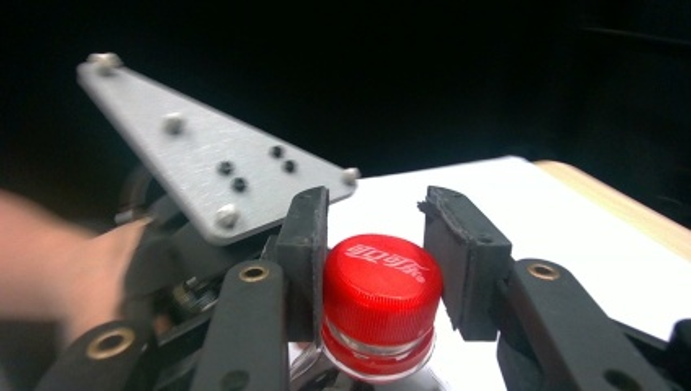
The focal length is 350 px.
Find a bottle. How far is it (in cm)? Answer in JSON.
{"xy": [372, 346], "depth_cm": 8.0}
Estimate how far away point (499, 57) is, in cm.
142.2
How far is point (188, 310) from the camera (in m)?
0.12
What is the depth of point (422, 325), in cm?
8.2
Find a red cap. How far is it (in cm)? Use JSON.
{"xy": [382, 274], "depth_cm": 8.5}
